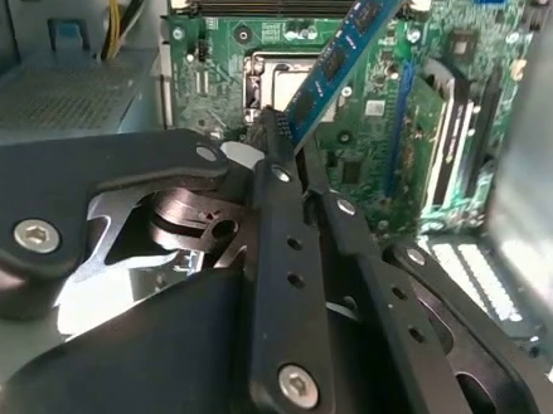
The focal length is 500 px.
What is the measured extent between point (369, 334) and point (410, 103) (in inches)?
10.69

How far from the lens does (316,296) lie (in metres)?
0.087

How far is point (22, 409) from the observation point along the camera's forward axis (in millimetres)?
56

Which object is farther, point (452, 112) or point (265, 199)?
point (452, 112)

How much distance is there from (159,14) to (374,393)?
0.995 ft

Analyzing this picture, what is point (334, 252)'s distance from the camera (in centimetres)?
11.3

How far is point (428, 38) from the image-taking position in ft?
1.092

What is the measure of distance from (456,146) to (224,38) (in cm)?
16.2

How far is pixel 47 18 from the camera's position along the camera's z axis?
0.320m

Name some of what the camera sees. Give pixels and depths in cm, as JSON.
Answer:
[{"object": "ram", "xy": [360, 16], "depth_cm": 15.1}, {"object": "green motherboard", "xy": [222, 67], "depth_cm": 33.6}]

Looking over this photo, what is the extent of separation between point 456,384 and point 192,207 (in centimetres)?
6.3

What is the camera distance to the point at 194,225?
0.376 ft

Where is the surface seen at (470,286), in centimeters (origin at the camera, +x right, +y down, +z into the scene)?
(14.0, 5.7, 37.4)

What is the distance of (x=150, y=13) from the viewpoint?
0.321 metres

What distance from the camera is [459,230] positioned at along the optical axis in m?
0.423

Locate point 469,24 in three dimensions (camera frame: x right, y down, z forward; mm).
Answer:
(127, -121, 329)

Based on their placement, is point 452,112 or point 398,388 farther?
point 452,112

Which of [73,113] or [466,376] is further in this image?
[73,113]
